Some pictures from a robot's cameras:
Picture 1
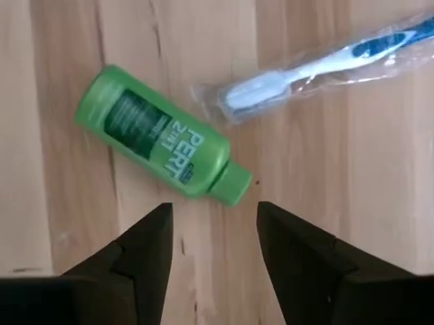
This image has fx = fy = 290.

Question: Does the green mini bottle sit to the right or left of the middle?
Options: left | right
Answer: left

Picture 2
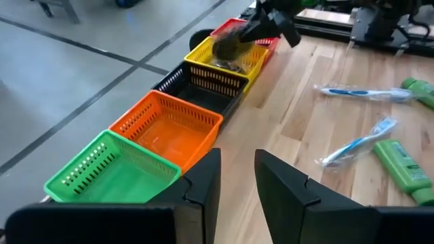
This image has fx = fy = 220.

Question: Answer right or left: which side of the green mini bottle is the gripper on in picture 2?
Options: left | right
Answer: left

